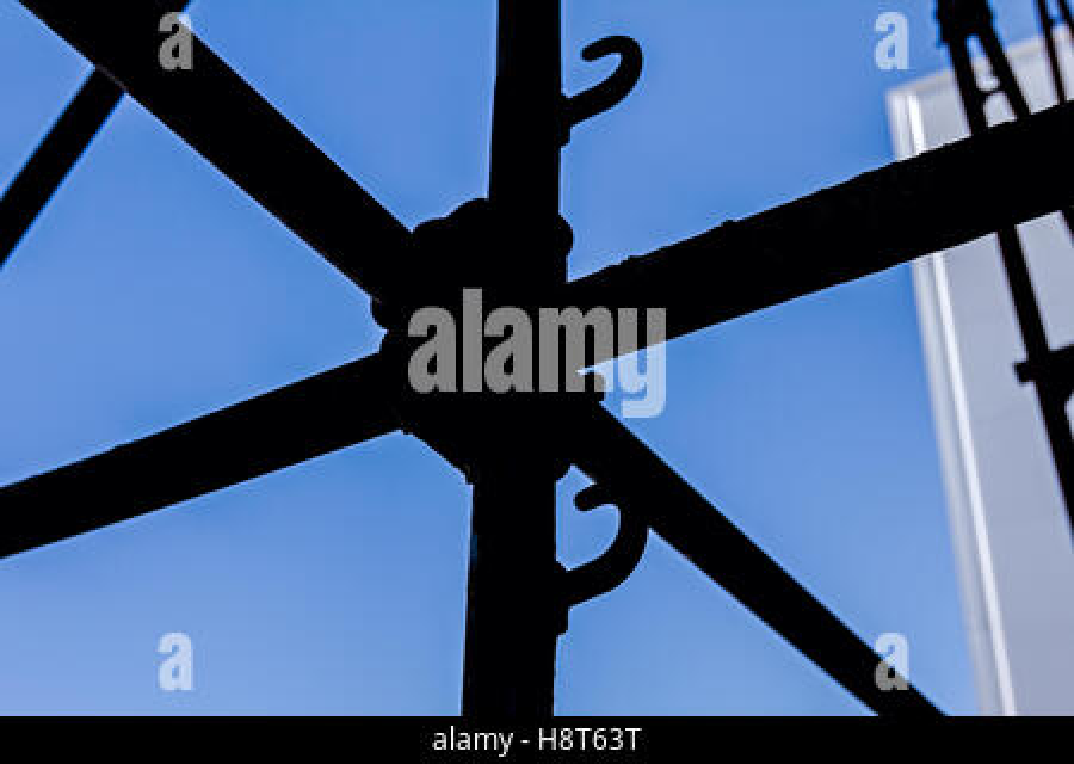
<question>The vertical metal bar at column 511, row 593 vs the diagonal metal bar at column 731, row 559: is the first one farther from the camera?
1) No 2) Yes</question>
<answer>1</answer>
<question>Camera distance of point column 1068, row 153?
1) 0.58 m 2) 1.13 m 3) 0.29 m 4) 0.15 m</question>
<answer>2</answer>
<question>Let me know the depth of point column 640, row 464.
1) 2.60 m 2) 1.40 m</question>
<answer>2</answer>
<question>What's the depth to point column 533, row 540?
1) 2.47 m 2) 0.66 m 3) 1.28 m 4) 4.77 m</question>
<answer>3</answer>
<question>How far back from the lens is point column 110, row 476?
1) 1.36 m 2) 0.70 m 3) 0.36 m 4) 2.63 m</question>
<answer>1</answer>
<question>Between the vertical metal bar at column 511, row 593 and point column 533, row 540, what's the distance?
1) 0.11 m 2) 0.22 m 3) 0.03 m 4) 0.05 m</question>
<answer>4</answer>
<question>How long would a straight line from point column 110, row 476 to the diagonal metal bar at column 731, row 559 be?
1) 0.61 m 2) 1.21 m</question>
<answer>1</answer>
